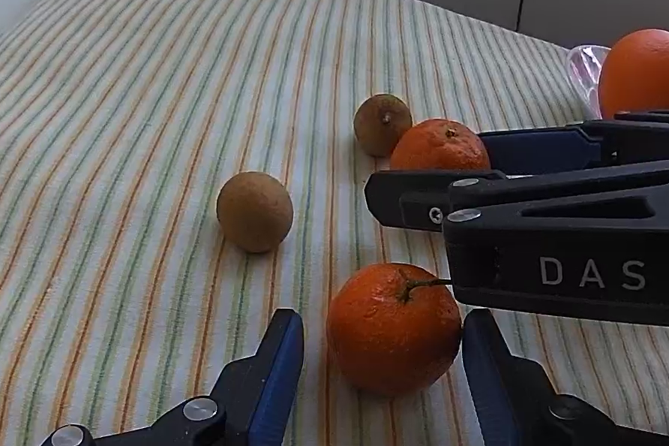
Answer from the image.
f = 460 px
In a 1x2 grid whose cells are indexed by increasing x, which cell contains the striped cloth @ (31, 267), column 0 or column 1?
column 0
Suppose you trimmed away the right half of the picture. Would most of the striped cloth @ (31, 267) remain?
yes
